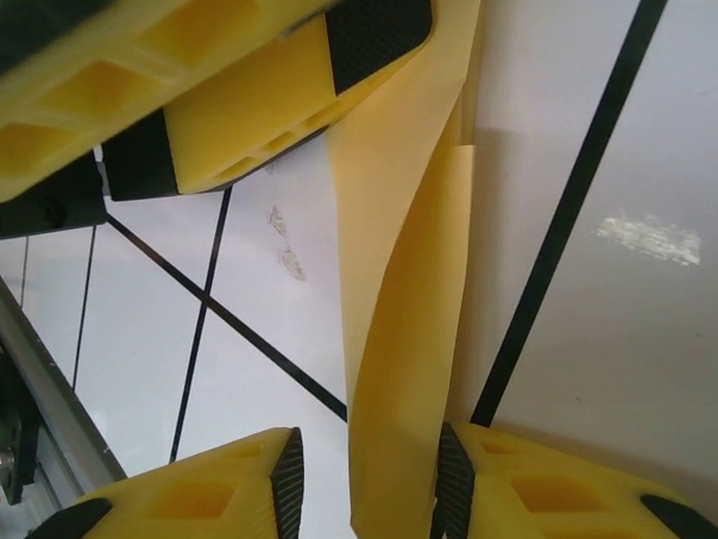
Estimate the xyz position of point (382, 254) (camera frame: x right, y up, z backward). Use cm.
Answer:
(0.5, 0.3, -9.7)

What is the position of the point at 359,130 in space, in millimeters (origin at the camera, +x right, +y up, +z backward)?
(0, 31, -104)

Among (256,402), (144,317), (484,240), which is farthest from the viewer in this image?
(144,317)

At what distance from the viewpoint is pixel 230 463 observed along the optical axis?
7.4cm

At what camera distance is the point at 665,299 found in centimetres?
7.2

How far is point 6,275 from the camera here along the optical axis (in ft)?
1.081

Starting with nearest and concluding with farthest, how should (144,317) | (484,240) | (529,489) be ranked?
(529,489), (484,240), (144,317)

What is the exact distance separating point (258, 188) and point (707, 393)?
115 mm

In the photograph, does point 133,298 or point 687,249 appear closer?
point 687,249

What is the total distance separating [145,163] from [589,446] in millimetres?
103

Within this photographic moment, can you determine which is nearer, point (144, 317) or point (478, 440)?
point (478, 440)

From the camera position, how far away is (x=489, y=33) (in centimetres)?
9.0

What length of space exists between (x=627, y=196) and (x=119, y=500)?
88mm

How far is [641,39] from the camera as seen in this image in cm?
7.4

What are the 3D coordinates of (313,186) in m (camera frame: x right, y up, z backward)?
(-0.012, 0.022, -0.123)

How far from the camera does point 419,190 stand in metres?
0.091

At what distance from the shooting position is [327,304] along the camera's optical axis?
120 mm

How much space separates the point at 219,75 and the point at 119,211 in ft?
0.432

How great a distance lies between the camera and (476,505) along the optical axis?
0.209 feet

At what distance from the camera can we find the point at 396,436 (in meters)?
0.096

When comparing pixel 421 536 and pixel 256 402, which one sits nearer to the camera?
pixel 421 536

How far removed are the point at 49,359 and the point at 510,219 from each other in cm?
28.6
